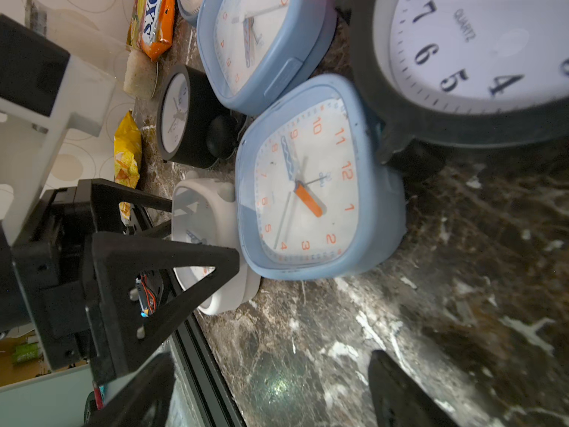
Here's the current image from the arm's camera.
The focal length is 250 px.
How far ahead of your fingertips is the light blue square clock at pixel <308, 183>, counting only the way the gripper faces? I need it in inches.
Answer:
2.5
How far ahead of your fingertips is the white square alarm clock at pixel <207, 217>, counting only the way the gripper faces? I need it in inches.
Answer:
3.8
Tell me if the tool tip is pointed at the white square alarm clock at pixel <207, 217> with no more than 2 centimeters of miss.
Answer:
No
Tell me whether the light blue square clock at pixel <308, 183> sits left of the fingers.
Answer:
No
